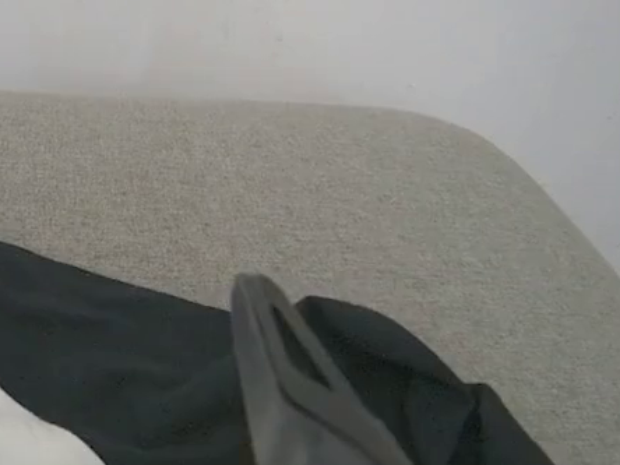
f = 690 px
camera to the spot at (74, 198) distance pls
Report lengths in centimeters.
approx. 30.8 centimeters
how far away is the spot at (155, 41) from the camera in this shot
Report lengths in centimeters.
approx. 49.8 centimeters
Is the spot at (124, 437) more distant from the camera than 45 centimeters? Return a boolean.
false
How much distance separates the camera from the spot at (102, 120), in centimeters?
approx. 37.6 centimeters
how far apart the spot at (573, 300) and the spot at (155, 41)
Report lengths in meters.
approx. 0.312 meters
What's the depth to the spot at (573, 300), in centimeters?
approx. 37.2 centimeters
